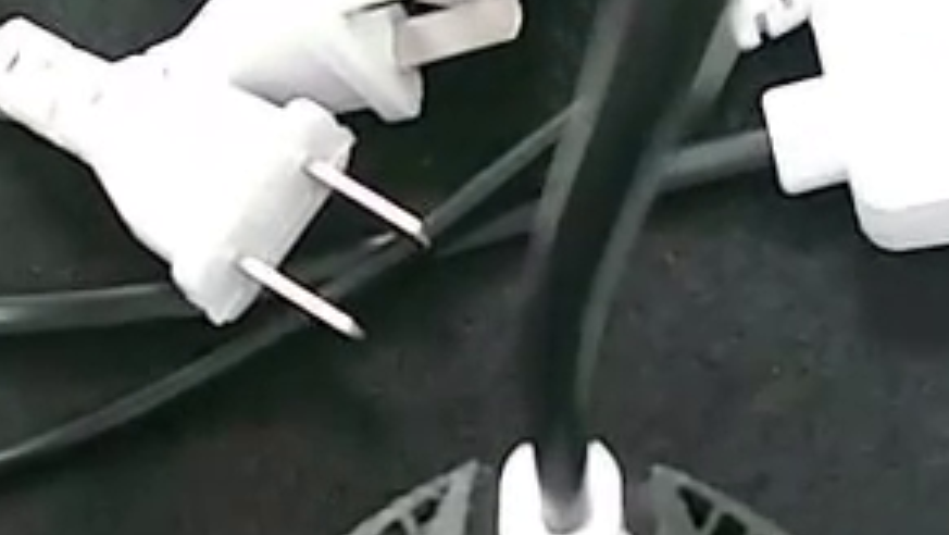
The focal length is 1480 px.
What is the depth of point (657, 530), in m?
0.126
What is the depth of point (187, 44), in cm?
16.3
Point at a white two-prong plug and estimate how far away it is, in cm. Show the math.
Position in the image: (216, 174)
Edges: (132, 230), (260, 100)
Size in pixels = √((260 - 132)² + (230 - 100)²) = 182 px
Real size ≈ 1.9 cm
Depth = focal length · real size / size in pixels = 1480 · 1.9 / 182 = 15.5 cm
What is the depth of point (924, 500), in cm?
15.6
